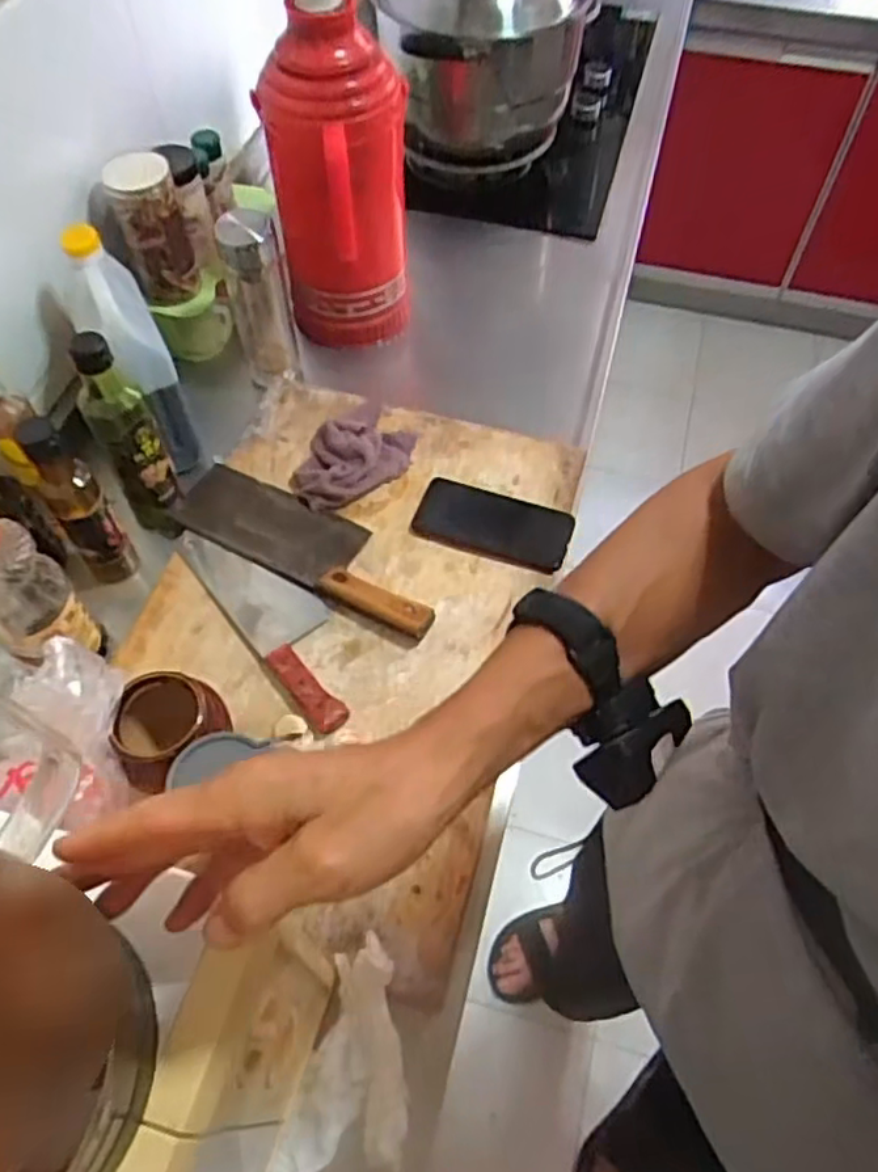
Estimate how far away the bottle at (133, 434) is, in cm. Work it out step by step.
Opposite edges: (74, 334), (179, 534)
True span ~ 21.7 cm
Span in the image = sqrt((179 - 74)**2 + (534 - 334)**2) = 226 px
Focal length ~ 810 px
Distance = focal length * true span / span in the image = 810 * 21.7 / 226 = 77.8 cm
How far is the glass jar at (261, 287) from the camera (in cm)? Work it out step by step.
Opposite edges: (239, 207), (278, 380)
True span ~ 19.7 cm
Span in the image = sqrt((278 - 239)**2 + (380 - 207)**2) = 177 px
Distance = focal length * true span / span in the image = 810 * 19.7 / 177 = 90.2 cm
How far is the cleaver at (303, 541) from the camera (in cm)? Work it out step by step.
Opposite edges: (178, 500), (435, 618)
True span ~ 29.4 cm
Span in the image = sqrt((435 - 178)**2 + (618 - 500)**2) = 283 px
Distance = focal length * true span / span in the image = 810 * 29.4 / 283 = 84.1 cm
